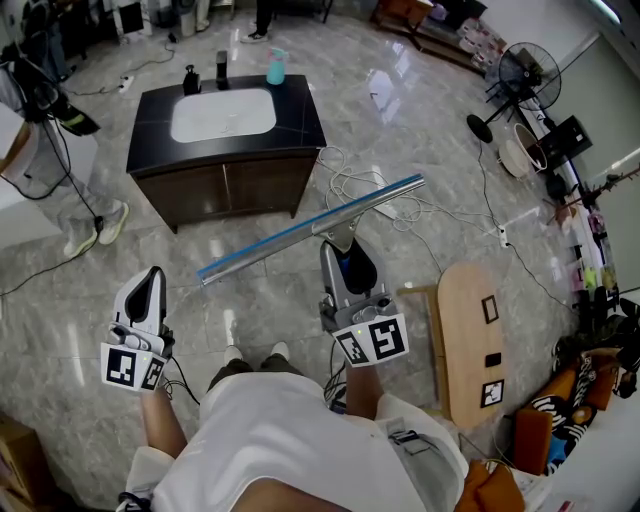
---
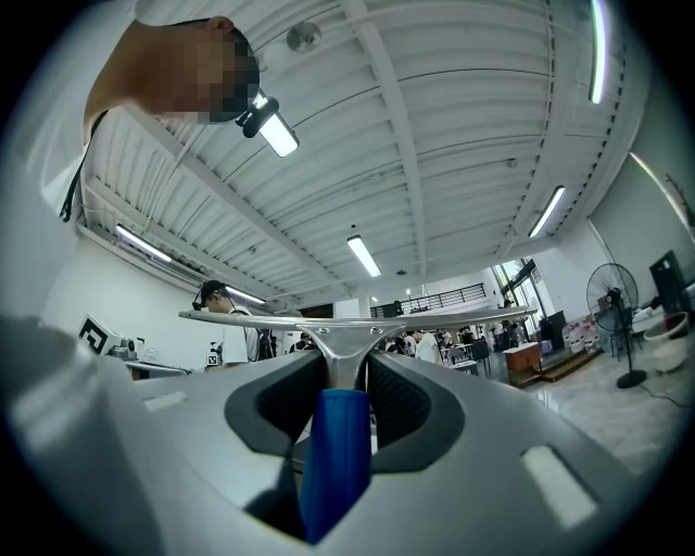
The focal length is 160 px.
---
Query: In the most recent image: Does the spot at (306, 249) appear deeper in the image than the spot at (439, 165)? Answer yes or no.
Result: Yes.
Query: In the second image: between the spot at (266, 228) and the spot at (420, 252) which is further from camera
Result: The spot at (420, 252).
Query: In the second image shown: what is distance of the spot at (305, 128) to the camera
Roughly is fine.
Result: 1.2 m.
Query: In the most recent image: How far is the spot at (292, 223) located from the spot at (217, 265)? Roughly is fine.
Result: 2.1 m.
